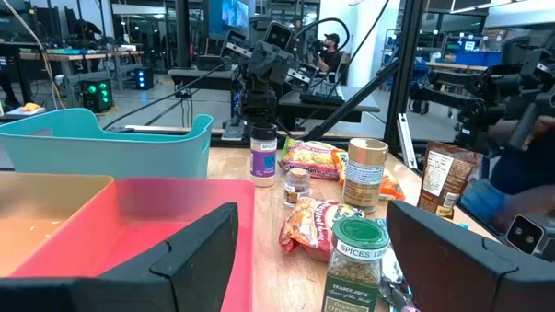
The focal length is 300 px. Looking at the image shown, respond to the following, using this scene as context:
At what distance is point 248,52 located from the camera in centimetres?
55.4

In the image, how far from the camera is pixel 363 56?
15.123 feet

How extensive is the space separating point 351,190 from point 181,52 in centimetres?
94.3

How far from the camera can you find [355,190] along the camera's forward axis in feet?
1.56

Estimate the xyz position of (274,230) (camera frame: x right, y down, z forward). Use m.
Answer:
(-0.004, 0.104, 0.415)

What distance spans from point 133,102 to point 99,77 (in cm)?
56.1

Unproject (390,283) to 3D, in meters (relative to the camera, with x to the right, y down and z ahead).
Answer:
(0.119, 0.135, 0.309)

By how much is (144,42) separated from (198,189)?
17.577 feet

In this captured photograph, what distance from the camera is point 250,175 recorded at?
0.59m

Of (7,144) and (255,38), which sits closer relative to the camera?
(7,144)

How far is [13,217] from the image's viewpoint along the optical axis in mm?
400

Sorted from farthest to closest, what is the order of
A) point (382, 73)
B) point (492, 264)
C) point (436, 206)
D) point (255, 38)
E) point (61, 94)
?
point (61, 94) > point (382, 73) > point (255, 38) > point (436, 206) > point (492, 264)

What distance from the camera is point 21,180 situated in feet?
1.27

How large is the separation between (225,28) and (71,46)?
4.21 metres

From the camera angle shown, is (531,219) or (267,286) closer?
(267,286)

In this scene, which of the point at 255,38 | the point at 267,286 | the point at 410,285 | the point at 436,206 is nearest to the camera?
the point at 410,285

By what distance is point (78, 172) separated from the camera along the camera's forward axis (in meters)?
0.39

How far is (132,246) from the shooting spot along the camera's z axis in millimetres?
372

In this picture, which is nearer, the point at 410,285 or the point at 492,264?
the point at 492,264

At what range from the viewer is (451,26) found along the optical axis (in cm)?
417.5

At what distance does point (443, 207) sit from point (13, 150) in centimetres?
59.4

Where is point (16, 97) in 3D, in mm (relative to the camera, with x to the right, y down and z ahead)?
(-3249, -733, 3737)

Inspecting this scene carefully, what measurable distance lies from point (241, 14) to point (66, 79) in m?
3.72
